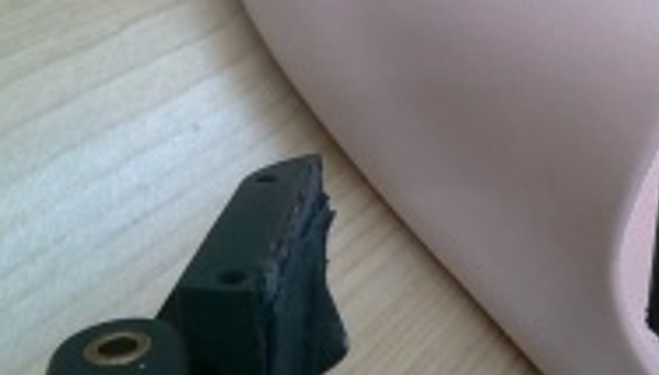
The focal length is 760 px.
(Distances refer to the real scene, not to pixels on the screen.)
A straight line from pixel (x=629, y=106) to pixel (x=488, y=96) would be 3 centimetres long.
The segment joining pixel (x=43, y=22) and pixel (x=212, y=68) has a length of 4 centimetres.
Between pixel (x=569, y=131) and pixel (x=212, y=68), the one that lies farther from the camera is pixel (x=212, y=68).
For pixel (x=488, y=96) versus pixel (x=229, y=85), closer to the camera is pixel (x=488, y=96).
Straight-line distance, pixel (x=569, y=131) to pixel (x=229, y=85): 8 centimetres.
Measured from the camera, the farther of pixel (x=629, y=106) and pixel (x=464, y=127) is pixel (x=464, y=127).
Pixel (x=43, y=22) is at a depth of 17 centimetres.
